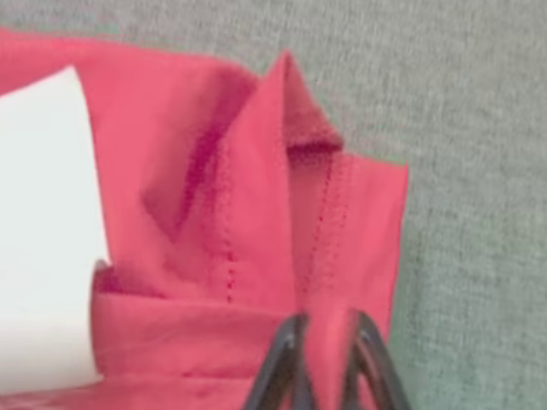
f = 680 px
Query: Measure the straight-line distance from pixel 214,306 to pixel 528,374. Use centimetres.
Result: Just about 8.0 centimetres.
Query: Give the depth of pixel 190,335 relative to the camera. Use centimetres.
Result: Close to 10.3 centimetres.
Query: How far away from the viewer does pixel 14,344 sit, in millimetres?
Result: I'd estimate 99 millimetres.
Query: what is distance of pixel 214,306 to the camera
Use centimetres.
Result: Looks like 10.3 centimetres.
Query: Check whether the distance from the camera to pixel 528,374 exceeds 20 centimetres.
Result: no
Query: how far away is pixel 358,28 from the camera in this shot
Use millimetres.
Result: Roughly 180 millimetres from the viewpoint.
